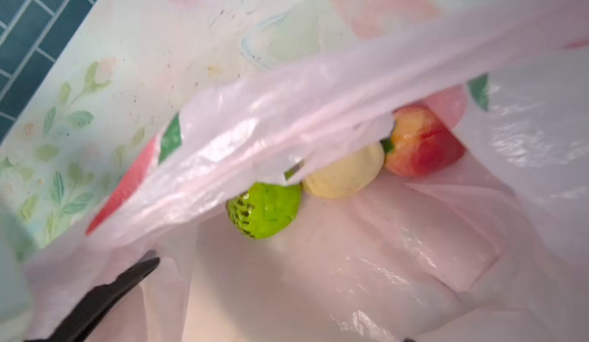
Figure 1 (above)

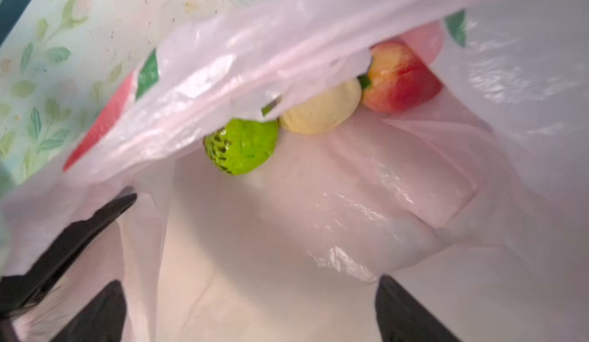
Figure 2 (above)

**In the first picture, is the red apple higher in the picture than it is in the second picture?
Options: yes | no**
no

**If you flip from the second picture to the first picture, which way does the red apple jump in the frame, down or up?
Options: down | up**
down

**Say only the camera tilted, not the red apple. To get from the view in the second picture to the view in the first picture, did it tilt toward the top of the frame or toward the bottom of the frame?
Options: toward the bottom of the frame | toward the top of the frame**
toward the top of the frame

